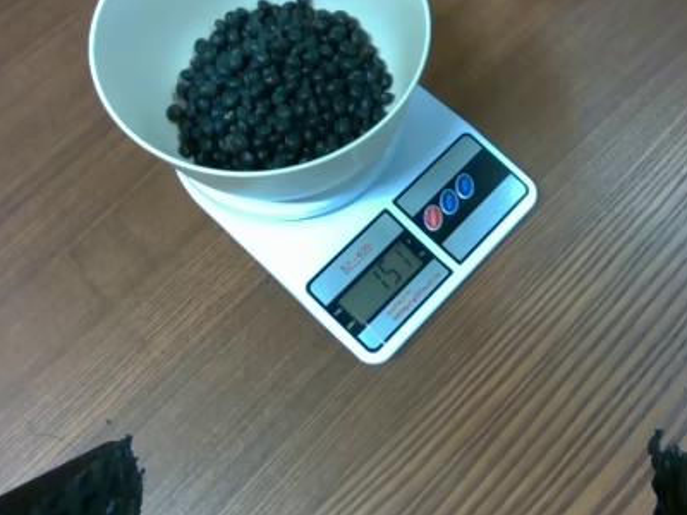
(1) Which one is closer to the fingertips here, the bowl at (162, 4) or the scale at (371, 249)?
(1) the bowl
(2) the scale
Solution: 2
(2) left or right to line up w/ the blue button at (464, 184)?
(1) left
(2) right
Solution: 2
(3) How far to go forward till I'm level with the blue button at (464, 184)?
(1) 49cm
(2) 26cm
Solution: 2
